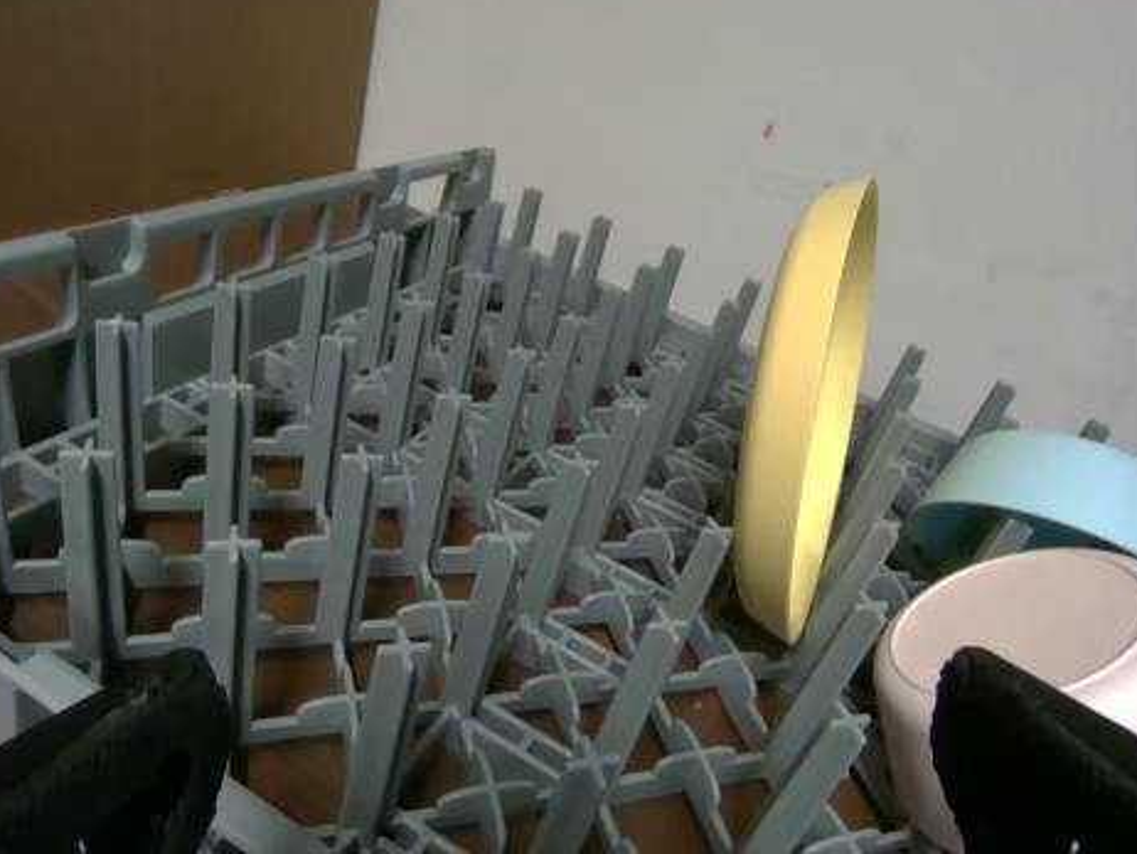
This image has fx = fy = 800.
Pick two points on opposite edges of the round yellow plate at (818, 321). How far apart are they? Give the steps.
True span ≈ 15.4 cm
Opposite edges: (761, 624), (843, 188)
Span in the image = √((843 − 761)² + (624 − 188)²) = 444 px
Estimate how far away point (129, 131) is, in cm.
51.8
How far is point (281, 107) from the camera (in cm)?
62.0
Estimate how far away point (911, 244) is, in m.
0.55
